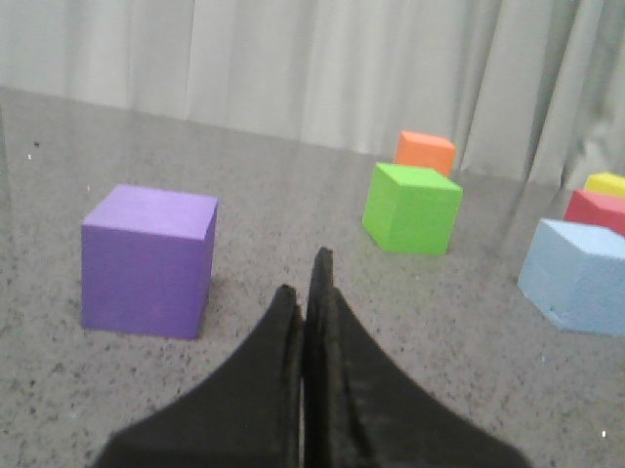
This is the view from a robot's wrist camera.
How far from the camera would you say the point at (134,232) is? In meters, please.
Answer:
0.239 m or so.
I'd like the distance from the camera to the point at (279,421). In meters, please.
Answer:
Looks like 0.062 m.
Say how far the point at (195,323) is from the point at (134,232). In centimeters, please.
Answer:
Around 5.9 cm, point to point.
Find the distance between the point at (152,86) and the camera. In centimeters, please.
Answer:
74.5 cm or so.
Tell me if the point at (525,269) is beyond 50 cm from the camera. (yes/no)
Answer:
No.
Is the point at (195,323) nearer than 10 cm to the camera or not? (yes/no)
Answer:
No.
